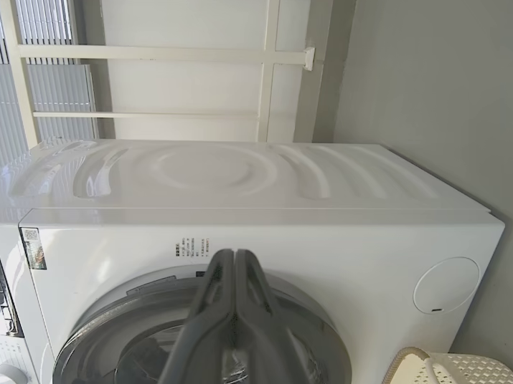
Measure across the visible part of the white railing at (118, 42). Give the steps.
Actual span ≈ 81.8 cm
Opposite edges: (6, 46), (275, 38)
Apparent span = √((275 − 6)² + (46 − 38)²) = 269 px
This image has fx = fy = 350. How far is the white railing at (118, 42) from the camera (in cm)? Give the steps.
Distance = focal length × actual span ÷ apparent span = 350 × 81.8 ÷ 269 = 106.4 cm
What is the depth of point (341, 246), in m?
0.473
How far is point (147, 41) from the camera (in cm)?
112.3
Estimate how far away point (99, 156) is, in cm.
66.6
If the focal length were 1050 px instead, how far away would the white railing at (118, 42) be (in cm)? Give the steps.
Distance = focal length × actual span ÷ apparent span = 1050 × 81.8 ÷ 269 = 319.3 cm
